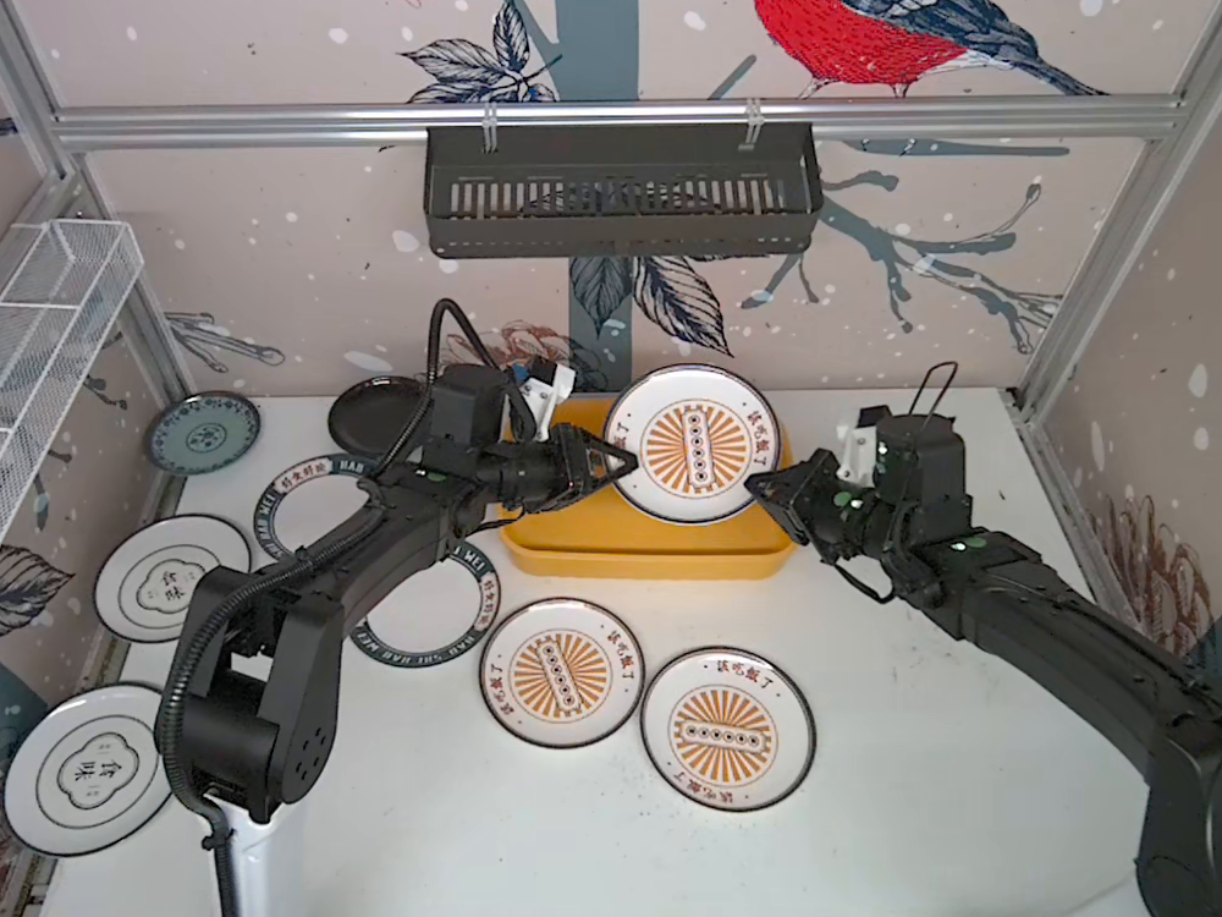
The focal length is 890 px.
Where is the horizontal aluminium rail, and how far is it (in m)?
(436, 114), 0.966 m
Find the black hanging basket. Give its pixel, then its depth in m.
(526, 198), 1.075 m
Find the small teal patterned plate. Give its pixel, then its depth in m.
(207, 429), 1.203 m
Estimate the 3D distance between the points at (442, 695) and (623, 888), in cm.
26.6
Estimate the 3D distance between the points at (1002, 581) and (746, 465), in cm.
30.7
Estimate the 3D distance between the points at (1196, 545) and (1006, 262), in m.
0.392
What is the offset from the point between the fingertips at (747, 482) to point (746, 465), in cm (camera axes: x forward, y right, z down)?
0.7, 0.0, -1.7
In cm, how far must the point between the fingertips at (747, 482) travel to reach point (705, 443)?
6.0
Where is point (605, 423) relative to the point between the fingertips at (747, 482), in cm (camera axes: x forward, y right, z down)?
3.3, -13.8, -6.0
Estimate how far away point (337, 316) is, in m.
1.160
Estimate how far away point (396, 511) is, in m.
0.678
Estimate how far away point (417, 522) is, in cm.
67.3
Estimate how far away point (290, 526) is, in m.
1.105
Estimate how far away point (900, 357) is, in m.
1.228
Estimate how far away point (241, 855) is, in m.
0.564
